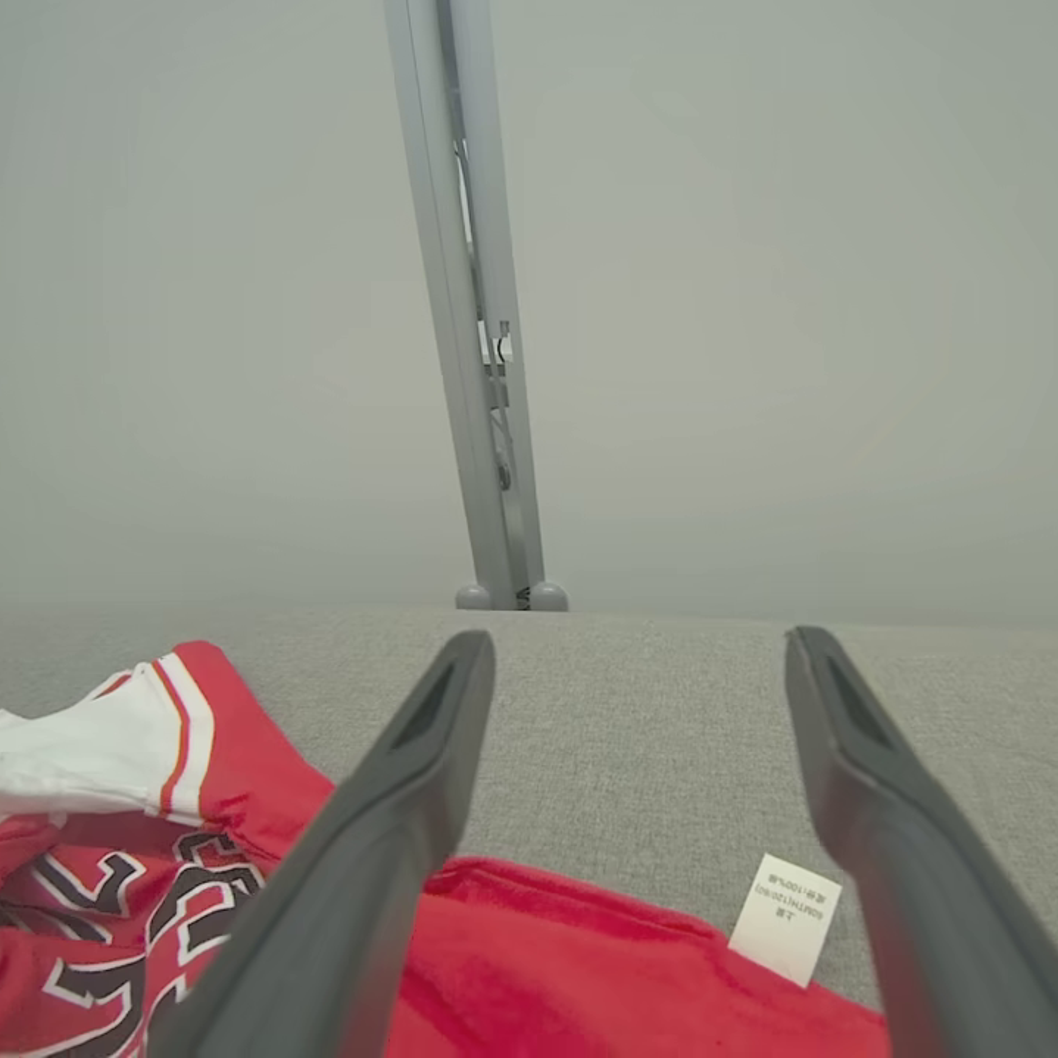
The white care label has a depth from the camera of 22 cm.
